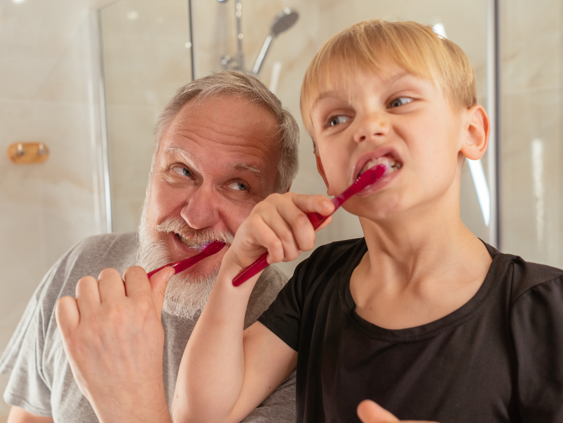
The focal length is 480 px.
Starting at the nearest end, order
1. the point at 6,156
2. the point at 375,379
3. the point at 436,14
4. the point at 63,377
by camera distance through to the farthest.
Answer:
the point at 375,379, the point at 63,377, the point at 436,14, the point at 6,156

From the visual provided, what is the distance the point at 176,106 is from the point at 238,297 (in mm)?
508

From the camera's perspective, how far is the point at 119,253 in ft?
3.47

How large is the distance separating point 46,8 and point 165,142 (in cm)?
84

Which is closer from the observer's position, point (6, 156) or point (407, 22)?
point (407, 22)

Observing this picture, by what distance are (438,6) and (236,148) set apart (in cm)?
63

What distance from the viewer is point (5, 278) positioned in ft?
4.51

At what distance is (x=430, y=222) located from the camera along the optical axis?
1.69ft

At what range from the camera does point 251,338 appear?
0.62 meters

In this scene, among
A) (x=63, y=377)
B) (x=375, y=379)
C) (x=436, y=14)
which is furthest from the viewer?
(x=436, y=14)

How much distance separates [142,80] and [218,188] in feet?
2.72

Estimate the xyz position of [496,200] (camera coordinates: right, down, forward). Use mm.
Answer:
(460, -23, 1036)

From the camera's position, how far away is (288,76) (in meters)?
1.51

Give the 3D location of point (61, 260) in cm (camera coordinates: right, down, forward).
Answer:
(-49, 11, 105)

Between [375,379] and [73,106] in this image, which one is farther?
[73,106]

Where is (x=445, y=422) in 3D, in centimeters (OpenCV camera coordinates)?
(16, 21, 47)

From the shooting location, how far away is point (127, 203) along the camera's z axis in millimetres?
1542

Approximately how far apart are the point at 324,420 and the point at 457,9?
911mm

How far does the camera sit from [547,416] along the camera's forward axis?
0.43 metres

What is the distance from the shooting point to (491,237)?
1.04 meters

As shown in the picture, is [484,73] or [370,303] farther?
[484,73]

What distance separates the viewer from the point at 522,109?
1.05m

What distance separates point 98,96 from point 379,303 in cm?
128
